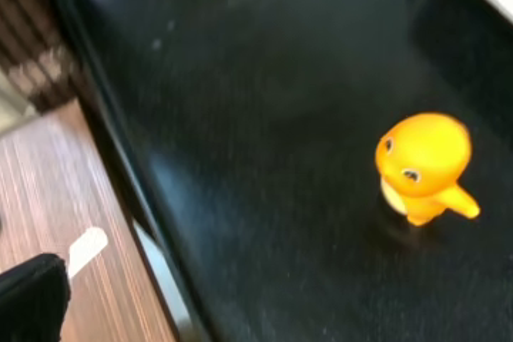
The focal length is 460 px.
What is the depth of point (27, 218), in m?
0.48
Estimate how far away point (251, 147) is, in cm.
49.4
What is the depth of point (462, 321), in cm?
39.7
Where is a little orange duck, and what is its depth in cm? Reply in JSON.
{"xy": [428, 167], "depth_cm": 31.0}
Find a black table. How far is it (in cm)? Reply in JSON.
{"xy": [285, 74], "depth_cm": 53.3}
